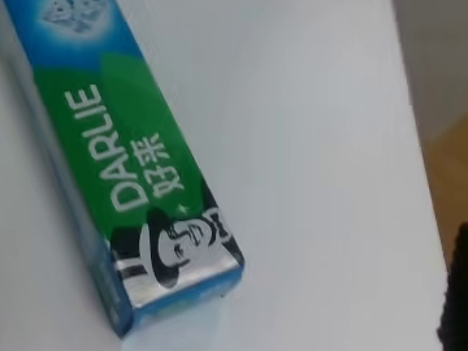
Operator: The Darlie toothpaste box at (95, 138) right of the gripper?
Robot: no
Operator: how far is the Darlie toothpaste box at (95, 138) in front of gripper along the direction its pointing
Round it. Spell it out.
Robot: twenty-two centimetres
